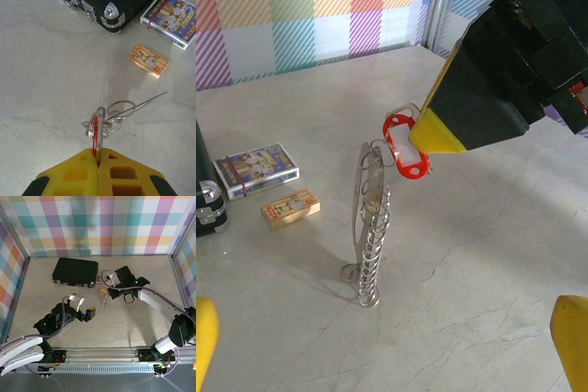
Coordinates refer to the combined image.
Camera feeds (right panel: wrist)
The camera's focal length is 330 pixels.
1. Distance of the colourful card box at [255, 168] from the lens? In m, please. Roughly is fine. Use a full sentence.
The colourful card box at [255, 168] appears at a camera distance of 0.40 m.
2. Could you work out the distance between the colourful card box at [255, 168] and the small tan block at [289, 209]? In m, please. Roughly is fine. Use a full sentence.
The small tan block at [289, 209] lies at a distance from the colourful card box at [255, 168] of about 0.08 m.
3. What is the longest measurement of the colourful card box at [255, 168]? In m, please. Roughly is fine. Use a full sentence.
At full length, the colourful card box at [255, 168] measures close to 0.08 m.
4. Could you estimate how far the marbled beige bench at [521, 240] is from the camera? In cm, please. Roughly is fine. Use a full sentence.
From the lens, the marbled beige bench at [521, 240] is about 40 cm away.
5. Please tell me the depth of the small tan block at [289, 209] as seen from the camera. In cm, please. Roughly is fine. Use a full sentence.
The range from the camera to the small tan block at [289, 209] is 37 cm.
